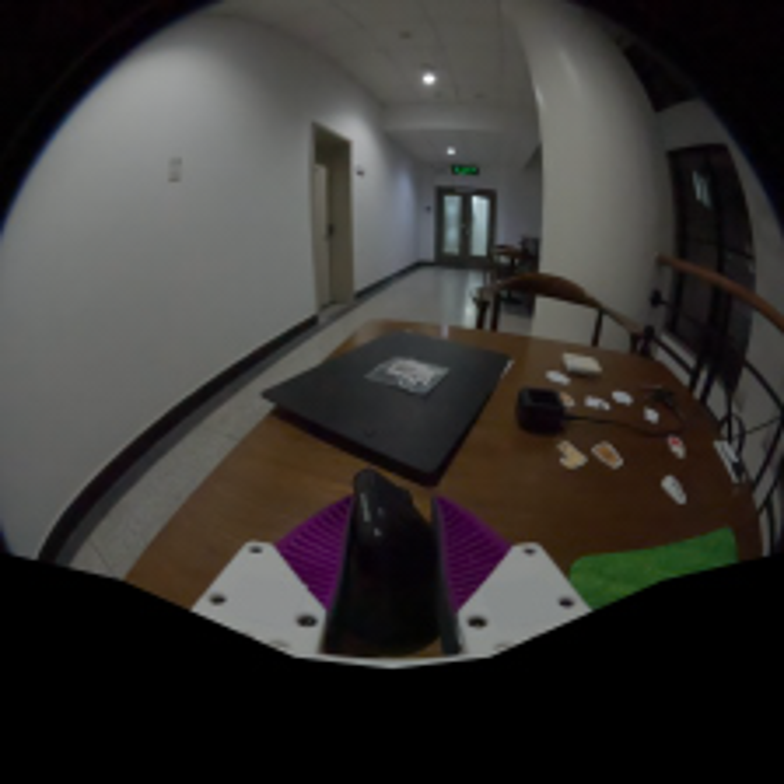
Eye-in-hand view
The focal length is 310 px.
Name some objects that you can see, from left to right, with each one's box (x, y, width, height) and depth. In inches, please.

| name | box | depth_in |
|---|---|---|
| black laptop | [262, 332, 249, 151] | 13.6 |
| glass double door | [438, 189, 59, 77] | 224.8 |
| wooden chair | [472, 273, 172, 81] | 34.8 |
| black power adapter | [514, 388, 53, 46] | 12.1 |
| small sticker | [556, 441, 32, 28] | 10.8 |
| white square object | [564, 354, 38, 20] | 17.0 |
| small sticker | [592, 441, 31, 28] | 10.7 |

